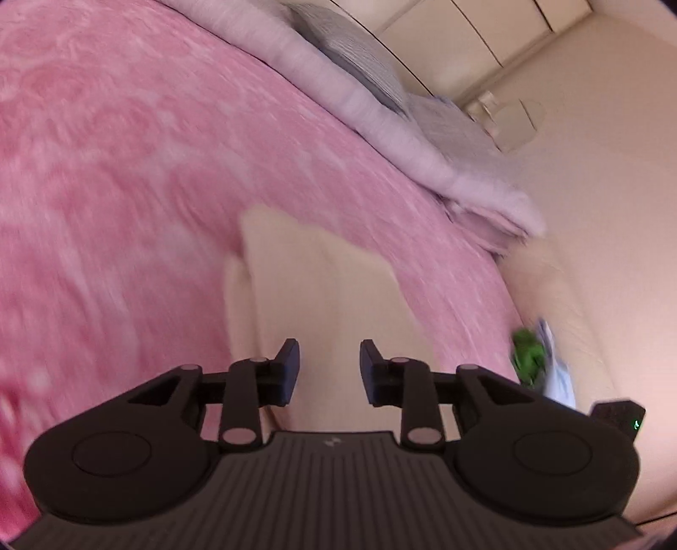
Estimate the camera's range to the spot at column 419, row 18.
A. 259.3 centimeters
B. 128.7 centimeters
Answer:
B
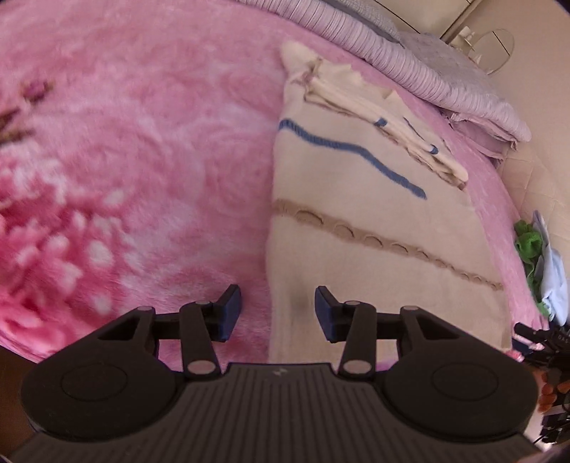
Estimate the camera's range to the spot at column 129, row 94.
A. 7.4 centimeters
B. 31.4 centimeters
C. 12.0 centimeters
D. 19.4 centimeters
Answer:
D
